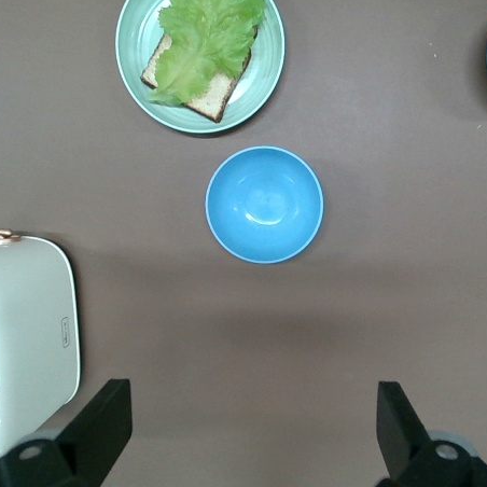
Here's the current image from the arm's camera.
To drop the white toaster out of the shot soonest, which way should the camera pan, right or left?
right
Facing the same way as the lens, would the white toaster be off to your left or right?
left
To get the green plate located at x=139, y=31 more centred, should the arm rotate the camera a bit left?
yes
